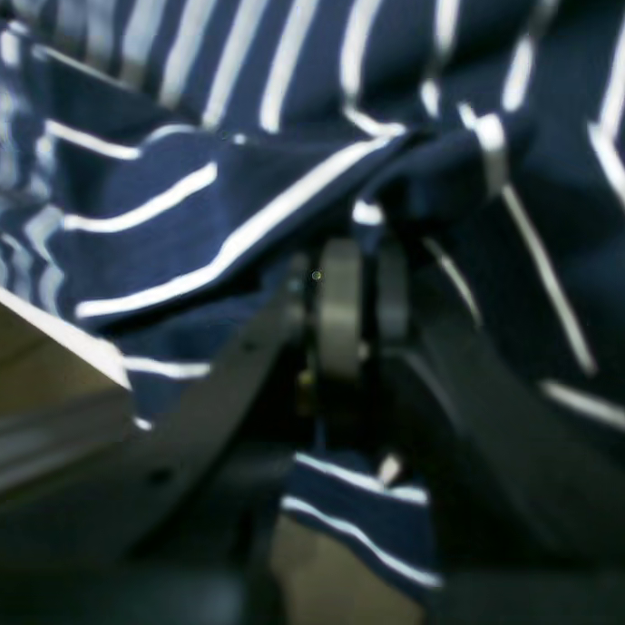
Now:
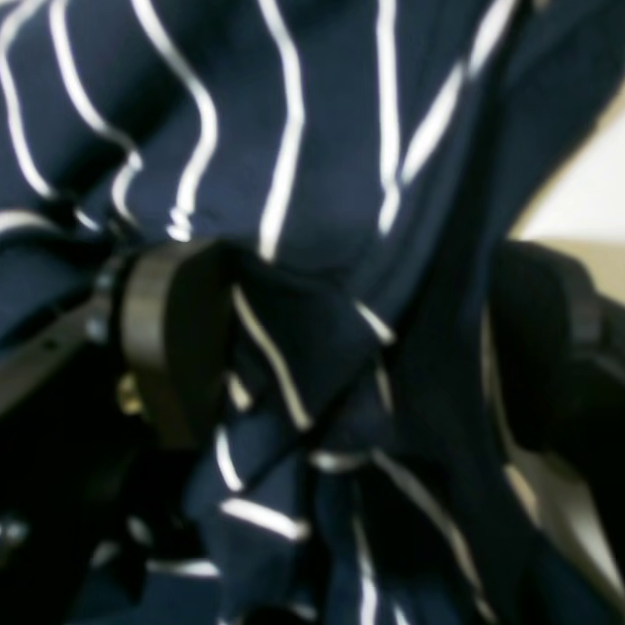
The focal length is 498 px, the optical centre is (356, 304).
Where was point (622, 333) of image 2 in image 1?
on the gripper
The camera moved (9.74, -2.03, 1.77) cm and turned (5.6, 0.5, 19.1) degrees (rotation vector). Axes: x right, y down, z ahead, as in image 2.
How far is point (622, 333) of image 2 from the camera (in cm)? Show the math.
Same point in image 1: it moves with the camera, so can't triangulate
Depth by eye: about 7.2 cm
